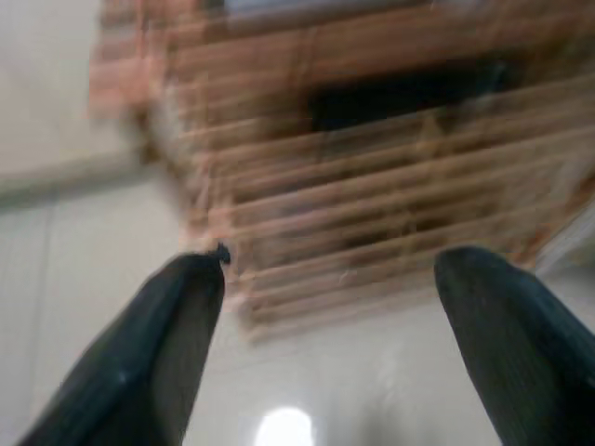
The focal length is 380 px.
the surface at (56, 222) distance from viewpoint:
947 millimetres
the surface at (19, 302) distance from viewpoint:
859 millimetres
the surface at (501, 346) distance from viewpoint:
72 millimetres
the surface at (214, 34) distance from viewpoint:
263 millimetres
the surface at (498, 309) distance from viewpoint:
73 millimetres
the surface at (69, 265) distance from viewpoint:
886 millimetres
